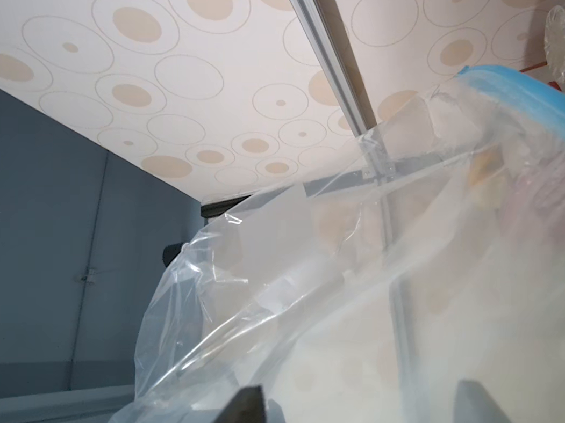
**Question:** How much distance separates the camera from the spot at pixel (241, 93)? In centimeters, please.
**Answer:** 68.0 centimetres

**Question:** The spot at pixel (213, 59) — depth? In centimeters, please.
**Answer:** 60.7 centimetres

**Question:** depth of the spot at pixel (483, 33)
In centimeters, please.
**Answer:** 53.7 centimetres

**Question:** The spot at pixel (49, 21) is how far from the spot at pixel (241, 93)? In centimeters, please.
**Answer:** 26.8 centimetres

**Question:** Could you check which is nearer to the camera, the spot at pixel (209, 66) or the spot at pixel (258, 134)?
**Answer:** the spot at pixel (209, 66)

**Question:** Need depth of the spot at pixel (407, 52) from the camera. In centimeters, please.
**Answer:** 58.2 centimetres

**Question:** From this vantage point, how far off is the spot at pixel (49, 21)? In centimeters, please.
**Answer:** 55.7 centimetres

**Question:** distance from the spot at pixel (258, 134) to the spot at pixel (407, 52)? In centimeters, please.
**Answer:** 35.2 centimetres

